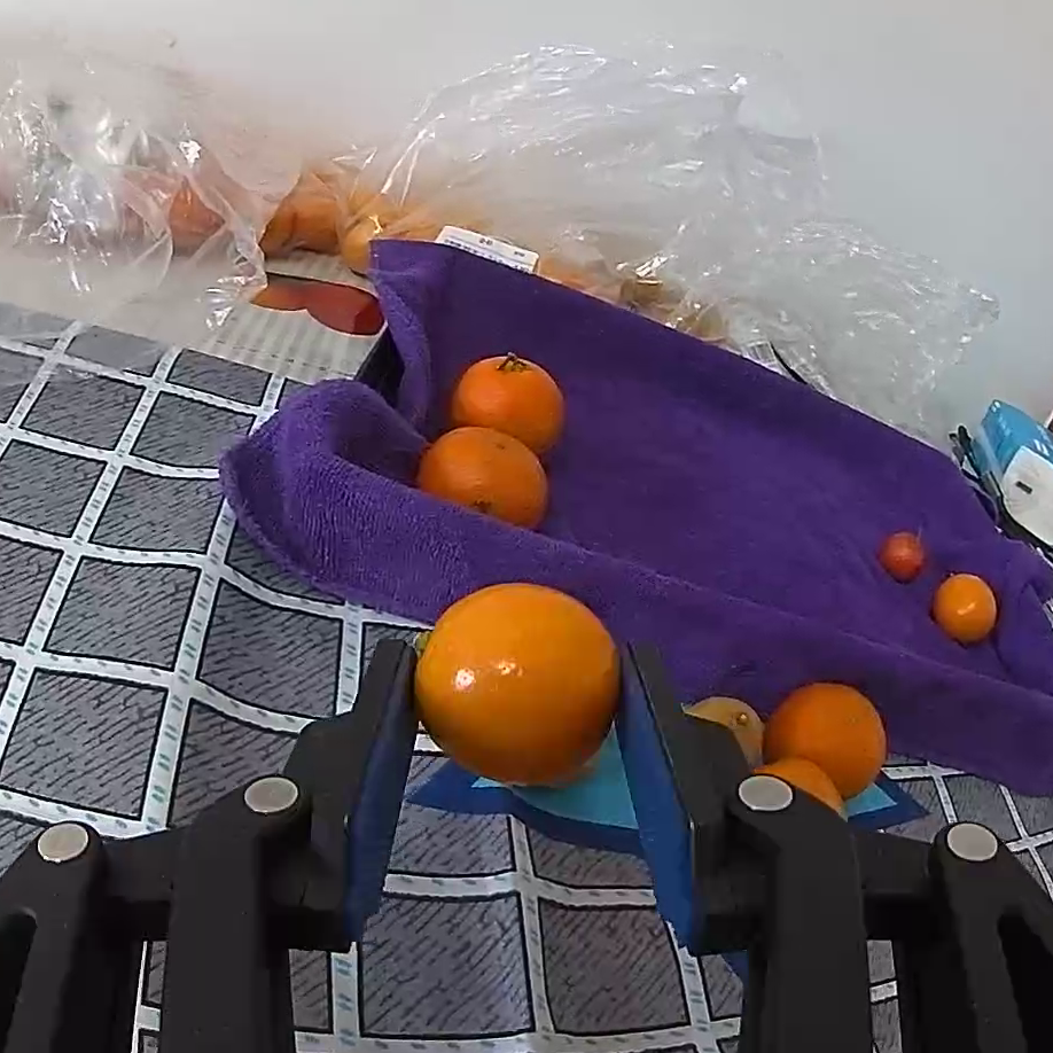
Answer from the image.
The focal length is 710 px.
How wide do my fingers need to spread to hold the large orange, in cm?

3.1 centimeters.

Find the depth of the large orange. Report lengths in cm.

9.9 centimeters.

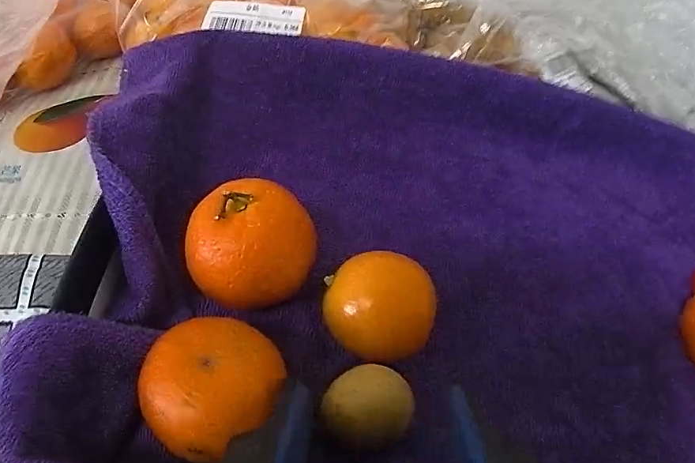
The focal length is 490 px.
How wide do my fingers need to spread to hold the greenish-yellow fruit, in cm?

2.4 centimeters.

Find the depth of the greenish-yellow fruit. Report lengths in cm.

12.5 centimeters.

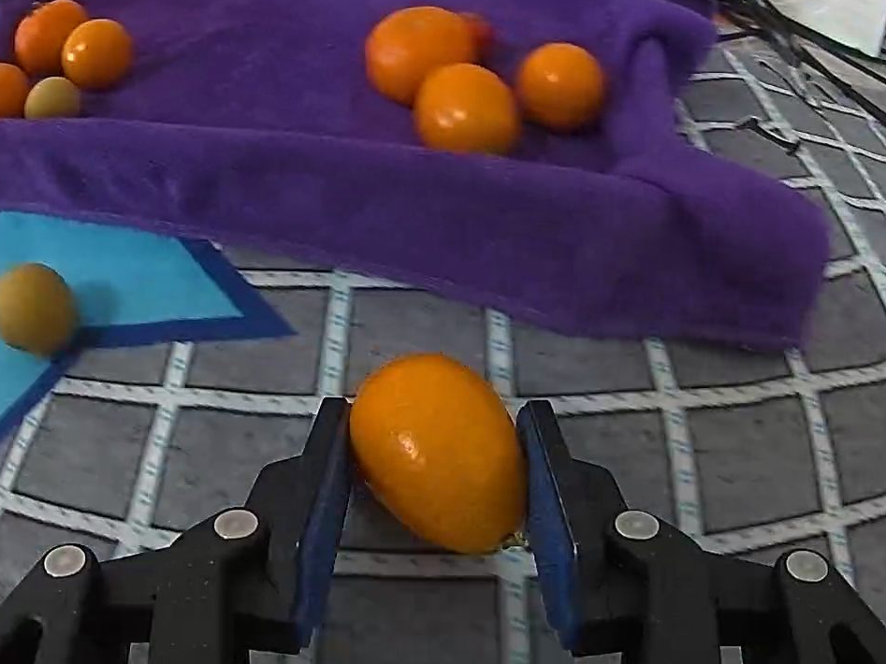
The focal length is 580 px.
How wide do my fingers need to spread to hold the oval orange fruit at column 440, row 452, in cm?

3.0 centimeters.

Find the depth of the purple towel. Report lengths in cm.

14.7 centimeters.

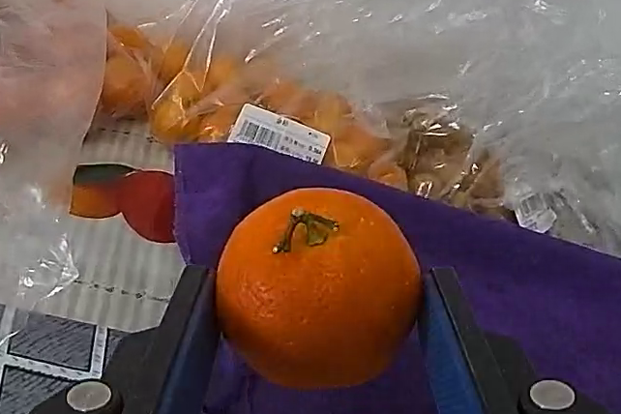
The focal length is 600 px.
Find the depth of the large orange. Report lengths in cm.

10.0 centimeters.

